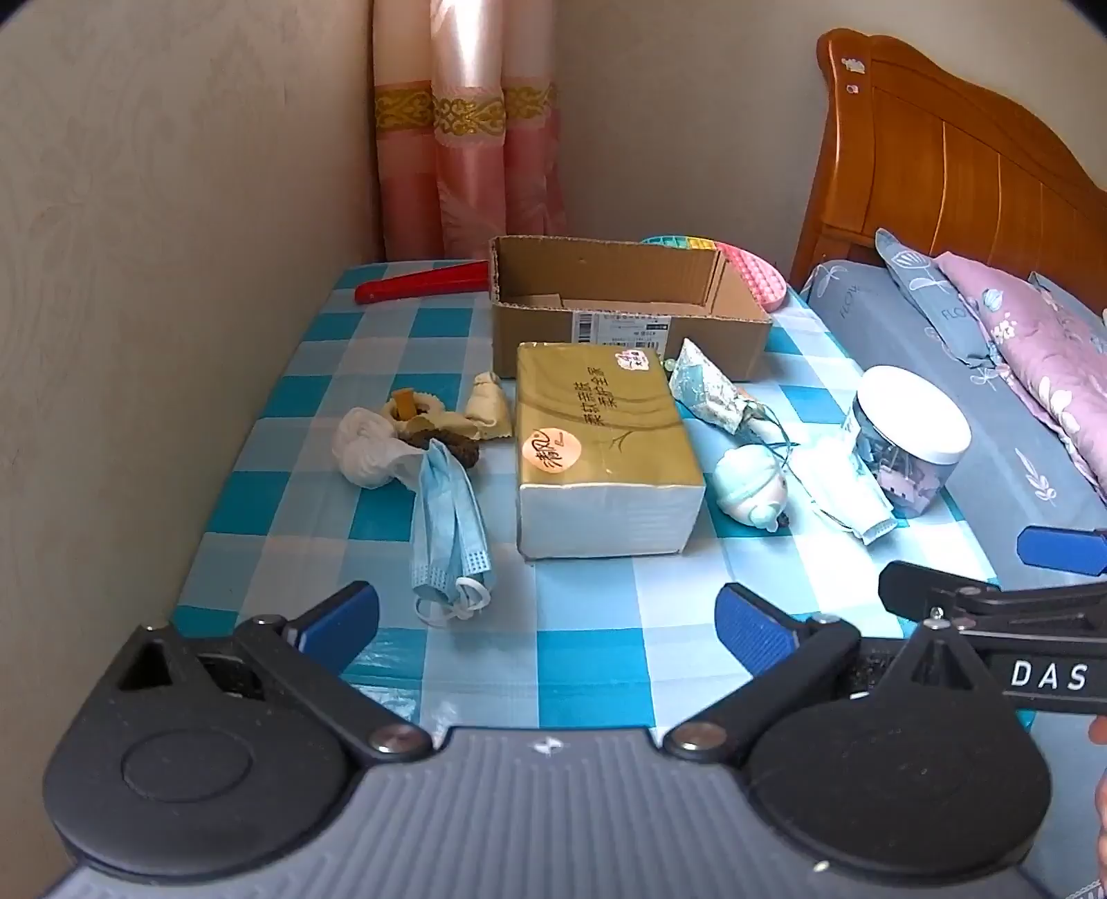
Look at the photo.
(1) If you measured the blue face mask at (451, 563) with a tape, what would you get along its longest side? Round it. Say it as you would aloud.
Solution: nine centimetres
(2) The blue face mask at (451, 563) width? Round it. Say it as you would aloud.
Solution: four centimetres
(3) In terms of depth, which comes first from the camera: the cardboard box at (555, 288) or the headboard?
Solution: the cardboard box
